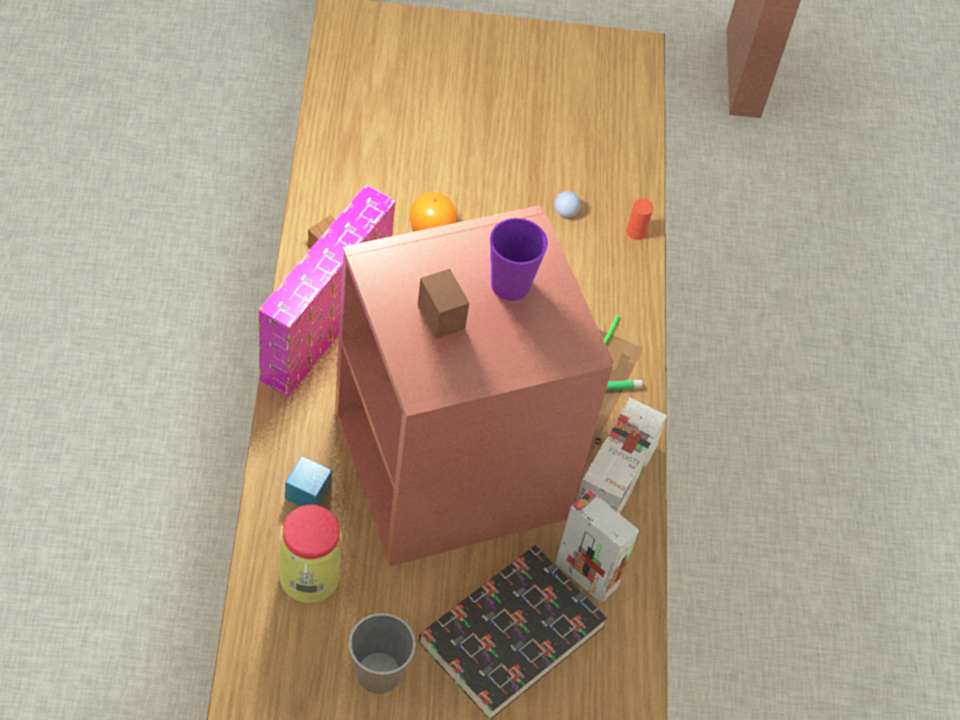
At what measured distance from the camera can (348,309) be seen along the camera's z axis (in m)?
2.412

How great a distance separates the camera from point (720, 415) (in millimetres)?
3523

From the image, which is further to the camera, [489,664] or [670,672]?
[670,672]

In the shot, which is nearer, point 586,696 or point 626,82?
point 586,696

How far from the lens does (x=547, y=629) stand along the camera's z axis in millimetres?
2449

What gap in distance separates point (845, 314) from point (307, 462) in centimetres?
156.2

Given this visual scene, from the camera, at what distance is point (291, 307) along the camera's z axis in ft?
8.271

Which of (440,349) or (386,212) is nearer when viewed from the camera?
(440,349)

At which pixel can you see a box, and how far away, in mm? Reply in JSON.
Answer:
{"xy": [316, 294], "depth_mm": 2538}

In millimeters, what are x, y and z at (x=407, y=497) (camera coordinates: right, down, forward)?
(-97, 184, 2356)

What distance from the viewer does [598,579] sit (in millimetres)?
2473

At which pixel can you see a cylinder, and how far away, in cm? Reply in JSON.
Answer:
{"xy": [640, 219], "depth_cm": 284.5}

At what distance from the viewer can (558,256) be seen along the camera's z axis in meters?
2.341

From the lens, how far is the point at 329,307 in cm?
261.8

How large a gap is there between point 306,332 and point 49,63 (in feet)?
5.215

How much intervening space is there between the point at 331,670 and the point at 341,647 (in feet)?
0.121

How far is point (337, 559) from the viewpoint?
240.4 centimetres

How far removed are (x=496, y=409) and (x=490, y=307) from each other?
0.138 meters

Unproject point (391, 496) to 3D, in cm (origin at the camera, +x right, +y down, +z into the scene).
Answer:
(-12.9, 19.9, 255.9)
